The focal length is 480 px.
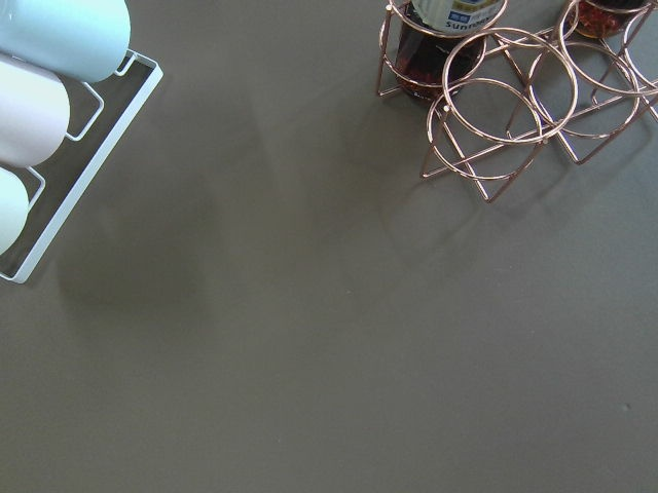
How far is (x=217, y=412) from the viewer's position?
0.37 meters

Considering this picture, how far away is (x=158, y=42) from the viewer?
457 mm

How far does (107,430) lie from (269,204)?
0.716 feet

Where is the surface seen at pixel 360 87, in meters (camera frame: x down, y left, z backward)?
(-0.149, -0.028, -0.440)

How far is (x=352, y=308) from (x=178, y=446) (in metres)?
0.17

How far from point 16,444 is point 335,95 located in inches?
15.26

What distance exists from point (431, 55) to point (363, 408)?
0.27 meters

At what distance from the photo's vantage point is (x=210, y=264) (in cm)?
39.9

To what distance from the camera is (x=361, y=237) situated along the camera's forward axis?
1.321 feet

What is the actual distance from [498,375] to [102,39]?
1.266ft

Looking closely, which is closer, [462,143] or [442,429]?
[442,429]

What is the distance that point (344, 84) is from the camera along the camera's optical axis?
1.447ft

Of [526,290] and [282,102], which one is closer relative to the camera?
[526,290]

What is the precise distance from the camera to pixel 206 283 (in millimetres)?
394

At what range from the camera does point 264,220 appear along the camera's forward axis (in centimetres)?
40.8

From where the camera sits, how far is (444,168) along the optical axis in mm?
415

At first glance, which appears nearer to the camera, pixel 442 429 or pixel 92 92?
pixel 442 429

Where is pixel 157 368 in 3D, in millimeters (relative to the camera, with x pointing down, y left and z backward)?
(94, 135, -377)

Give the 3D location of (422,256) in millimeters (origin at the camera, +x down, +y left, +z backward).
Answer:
(6, -77, -398)

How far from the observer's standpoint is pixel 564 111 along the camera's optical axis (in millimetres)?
430

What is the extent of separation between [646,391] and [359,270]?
0.24 m
